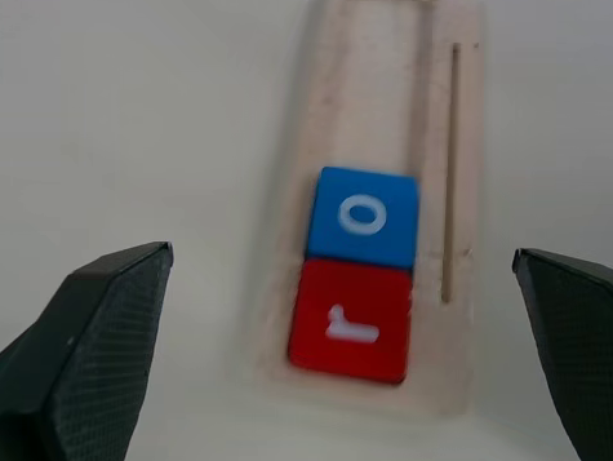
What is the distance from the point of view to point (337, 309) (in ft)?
0.474

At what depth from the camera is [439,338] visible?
0.483ft

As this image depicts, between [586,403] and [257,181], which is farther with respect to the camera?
[257,181]

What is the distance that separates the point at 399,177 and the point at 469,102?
5.3 cm

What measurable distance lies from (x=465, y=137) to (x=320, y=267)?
3.12 inches

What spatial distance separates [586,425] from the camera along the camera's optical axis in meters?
0.078

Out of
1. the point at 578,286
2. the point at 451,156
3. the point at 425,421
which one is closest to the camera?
the point at 578,286

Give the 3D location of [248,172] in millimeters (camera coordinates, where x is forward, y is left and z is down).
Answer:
(180, 21, -21)

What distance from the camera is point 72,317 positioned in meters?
0.066

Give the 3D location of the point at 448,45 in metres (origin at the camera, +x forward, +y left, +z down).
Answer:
(0.206, -0.058, -0.075)

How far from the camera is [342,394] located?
142 mm

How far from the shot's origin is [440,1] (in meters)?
0.219

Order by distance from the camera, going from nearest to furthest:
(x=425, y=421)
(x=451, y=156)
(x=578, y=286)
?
(x=578, y=286) < (x=425, y=421) < (x=451, y=156)

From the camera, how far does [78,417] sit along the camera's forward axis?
0.062 meters

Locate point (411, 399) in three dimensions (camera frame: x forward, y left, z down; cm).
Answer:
(14.0, -2.9, 4.7)

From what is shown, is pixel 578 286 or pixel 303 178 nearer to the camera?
pixel 578 286

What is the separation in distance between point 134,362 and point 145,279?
1.4cm

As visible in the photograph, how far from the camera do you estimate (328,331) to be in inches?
5.58

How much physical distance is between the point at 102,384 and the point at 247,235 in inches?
4.00

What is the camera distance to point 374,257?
15.0cm

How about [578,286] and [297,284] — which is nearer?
[578,286]

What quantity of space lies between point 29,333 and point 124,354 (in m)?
0.014

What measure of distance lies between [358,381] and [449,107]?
0.109 meters
